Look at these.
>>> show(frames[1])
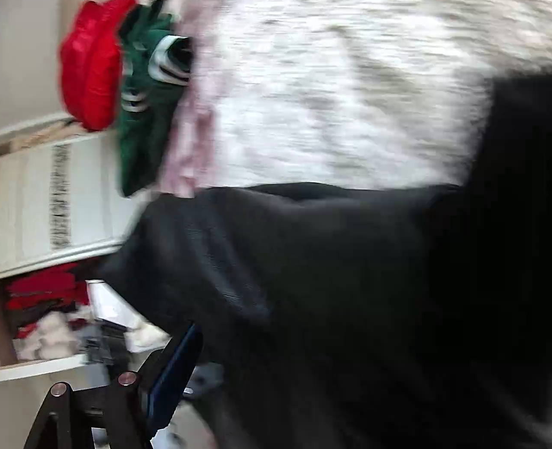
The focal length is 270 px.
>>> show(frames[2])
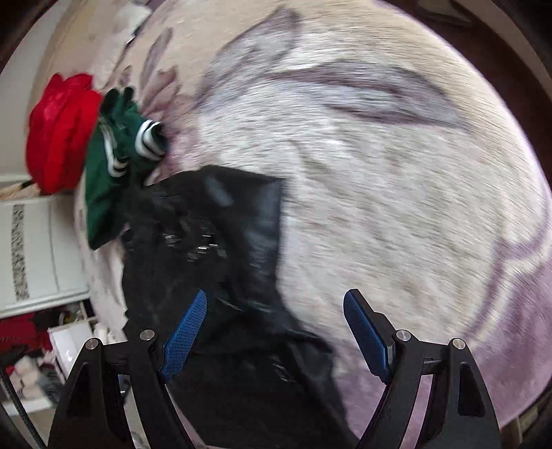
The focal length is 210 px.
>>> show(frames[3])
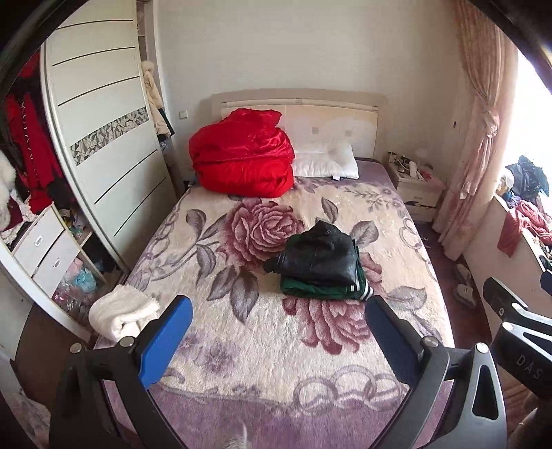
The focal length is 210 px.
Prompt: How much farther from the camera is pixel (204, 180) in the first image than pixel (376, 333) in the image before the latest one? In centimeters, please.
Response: 20.0

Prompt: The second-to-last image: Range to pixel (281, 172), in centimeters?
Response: 20.1

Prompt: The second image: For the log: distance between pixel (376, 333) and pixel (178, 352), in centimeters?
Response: 8.0

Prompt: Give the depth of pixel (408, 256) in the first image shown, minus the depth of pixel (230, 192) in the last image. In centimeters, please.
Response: -145.5

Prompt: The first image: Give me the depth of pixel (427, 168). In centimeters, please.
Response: 9.5

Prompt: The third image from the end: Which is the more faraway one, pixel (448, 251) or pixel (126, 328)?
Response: pixel (126, 328)

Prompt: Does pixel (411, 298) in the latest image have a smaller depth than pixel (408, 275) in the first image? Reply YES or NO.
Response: NO

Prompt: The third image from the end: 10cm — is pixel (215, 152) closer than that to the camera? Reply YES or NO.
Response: NO

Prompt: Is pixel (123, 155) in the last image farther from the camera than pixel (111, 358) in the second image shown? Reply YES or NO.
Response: YES

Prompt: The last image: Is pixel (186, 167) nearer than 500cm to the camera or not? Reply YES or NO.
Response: YES

